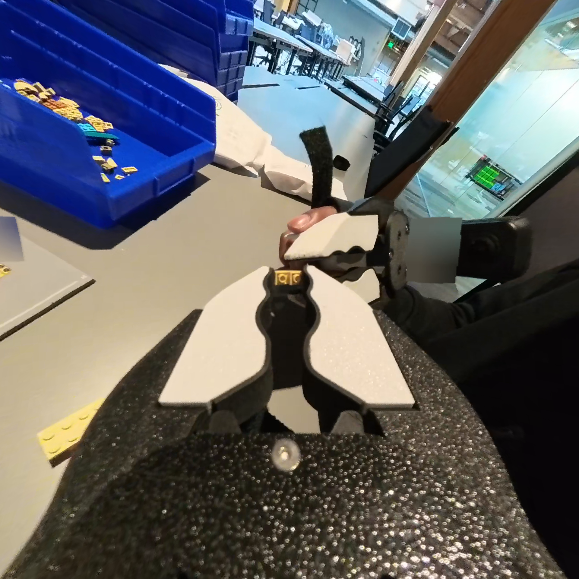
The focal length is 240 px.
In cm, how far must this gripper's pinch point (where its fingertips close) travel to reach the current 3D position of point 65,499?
11.7

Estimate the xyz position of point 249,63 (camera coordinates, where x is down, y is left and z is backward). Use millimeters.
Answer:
(-3231, 575, -3468)

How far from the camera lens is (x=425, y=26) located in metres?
4.035

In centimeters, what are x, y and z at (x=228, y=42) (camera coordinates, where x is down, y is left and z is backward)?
(-47.6, 11.7, -46.7)

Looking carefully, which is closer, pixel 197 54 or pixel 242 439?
pixel 242 439

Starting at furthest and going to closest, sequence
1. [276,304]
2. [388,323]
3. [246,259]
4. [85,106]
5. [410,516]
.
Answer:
1. [85,106]
2. [246,259]
3. [276,304]
4. [388,323]
5. [410,516]

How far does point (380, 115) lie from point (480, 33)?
9.798 ft

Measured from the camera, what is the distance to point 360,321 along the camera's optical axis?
0.291ft

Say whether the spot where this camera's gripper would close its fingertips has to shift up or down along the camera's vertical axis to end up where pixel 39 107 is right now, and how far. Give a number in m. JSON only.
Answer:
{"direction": "up", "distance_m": 0.112}

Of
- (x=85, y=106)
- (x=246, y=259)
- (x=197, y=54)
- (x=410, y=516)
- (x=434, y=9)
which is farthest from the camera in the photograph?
(x=434, y=9)

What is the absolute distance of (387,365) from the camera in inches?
2.85

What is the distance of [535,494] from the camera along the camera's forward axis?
16.7 centimetres

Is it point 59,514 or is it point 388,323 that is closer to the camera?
point 59,514

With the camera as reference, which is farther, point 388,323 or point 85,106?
point 85,106

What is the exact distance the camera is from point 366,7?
432.3 centimetres

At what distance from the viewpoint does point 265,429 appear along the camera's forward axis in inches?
7.66

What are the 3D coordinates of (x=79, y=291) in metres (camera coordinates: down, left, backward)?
(0.001, 0.174, -0.201)

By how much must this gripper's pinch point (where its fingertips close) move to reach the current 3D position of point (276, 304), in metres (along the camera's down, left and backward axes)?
(0.028, 0.014, -0.137)

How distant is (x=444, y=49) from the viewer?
426.7cm

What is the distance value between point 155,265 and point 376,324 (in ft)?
0.767

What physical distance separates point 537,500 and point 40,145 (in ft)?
1.447

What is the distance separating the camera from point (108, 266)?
22.5 centimetres

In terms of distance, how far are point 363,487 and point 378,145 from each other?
304.0 cm

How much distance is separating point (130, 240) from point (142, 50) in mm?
457

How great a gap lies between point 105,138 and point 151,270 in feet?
0.745

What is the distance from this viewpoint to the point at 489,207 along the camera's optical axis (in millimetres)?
3431

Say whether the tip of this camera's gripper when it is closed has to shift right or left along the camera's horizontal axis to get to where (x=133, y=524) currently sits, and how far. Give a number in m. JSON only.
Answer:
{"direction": "left", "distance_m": 0.025}
